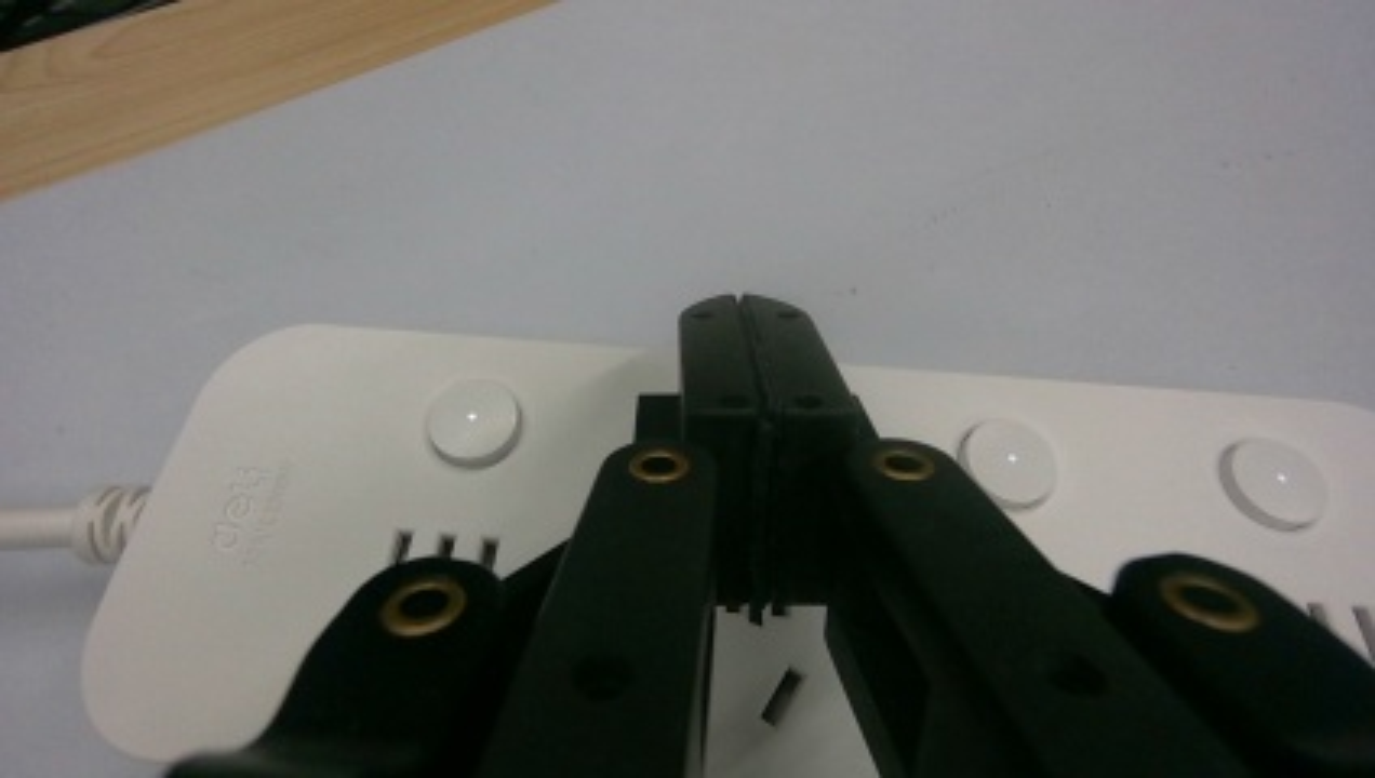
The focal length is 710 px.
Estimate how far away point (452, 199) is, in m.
0.180
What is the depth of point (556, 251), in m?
0.173
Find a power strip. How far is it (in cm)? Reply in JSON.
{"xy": [381, 445], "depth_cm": 11.0}
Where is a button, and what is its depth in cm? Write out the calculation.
Location: (475, 410)
Edges: (426, 423), (520, 423)
Size in the image = 520 - 426 = 94 px
Actual size ~ 1.5 cm
Distance = focal length * actual size / size in the image = 710 * 1.5 / 94 = 11.3 cm
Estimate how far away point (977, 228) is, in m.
0.180
